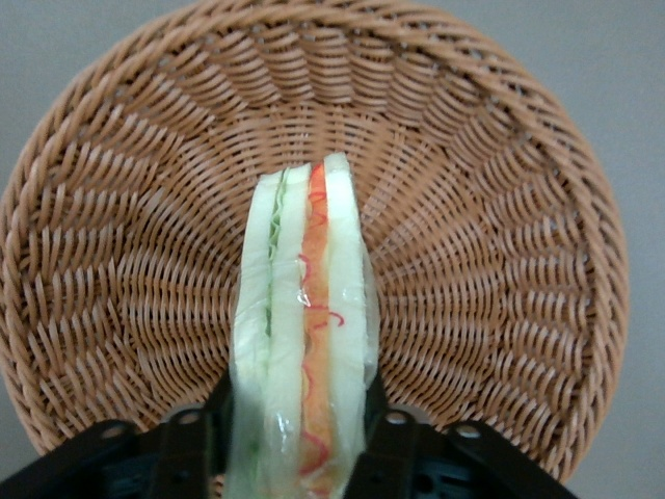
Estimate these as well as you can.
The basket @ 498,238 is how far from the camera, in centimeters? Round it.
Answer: 22
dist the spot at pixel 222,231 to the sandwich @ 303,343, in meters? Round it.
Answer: 0.11
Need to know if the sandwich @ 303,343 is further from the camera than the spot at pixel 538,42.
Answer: No
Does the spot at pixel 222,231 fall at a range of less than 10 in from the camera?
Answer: Yes
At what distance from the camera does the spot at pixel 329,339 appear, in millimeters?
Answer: 138
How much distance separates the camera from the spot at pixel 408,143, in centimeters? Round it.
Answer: 21
